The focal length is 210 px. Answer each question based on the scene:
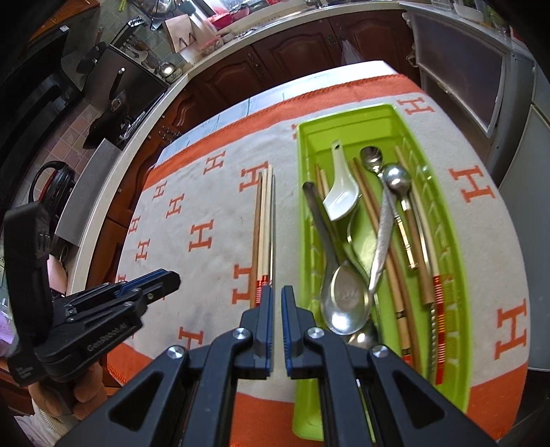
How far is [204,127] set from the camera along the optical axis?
18.63 inches

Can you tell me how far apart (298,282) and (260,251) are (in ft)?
0.183

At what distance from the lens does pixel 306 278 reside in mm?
146

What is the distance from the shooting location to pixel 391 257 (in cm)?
15.7

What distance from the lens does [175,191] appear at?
0.383 m

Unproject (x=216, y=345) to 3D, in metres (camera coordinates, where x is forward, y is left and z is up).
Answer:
(0.071, 0.023, -0.042)

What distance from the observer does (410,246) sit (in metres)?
0.153

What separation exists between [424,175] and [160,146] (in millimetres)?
799

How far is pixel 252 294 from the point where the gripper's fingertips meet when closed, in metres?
0.089

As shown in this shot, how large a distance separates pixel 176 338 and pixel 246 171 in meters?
0.257

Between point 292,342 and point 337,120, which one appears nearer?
point 292,342

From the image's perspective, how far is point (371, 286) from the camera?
14.9 cm

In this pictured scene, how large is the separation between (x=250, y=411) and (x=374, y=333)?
5.63 inches

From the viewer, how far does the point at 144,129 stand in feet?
1.825

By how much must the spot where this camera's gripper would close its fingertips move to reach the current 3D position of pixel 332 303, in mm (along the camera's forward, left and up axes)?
(20, -42, -13)

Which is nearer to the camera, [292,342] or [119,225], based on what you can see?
[292,342]

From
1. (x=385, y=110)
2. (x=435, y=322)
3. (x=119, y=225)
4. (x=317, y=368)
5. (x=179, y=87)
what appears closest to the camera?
(x=317, y=368)

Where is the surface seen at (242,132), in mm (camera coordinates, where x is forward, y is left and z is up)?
(356, 62, 195)

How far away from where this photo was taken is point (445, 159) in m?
0.166

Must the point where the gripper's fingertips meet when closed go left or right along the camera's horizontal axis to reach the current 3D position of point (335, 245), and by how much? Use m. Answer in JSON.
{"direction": "right", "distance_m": 0.048}

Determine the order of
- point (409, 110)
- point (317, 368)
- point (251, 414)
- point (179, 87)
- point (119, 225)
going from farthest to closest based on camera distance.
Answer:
point (179, 87), point (119, 225), point (409, 110), point (251, 414), point (317, 368)

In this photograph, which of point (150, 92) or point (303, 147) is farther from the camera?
point (150, 92)

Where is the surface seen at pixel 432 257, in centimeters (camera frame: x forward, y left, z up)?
(13.9, -13.0, -1.7)

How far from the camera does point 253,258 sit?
0.742ft

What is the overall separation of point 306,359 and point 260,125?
368mm

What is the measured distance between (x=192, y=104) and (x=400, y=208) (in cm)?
101.9

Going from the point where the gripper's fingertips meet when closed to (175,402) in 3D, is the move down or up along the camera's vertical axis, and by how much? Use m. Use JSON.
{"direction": "down", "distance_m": 0.017}
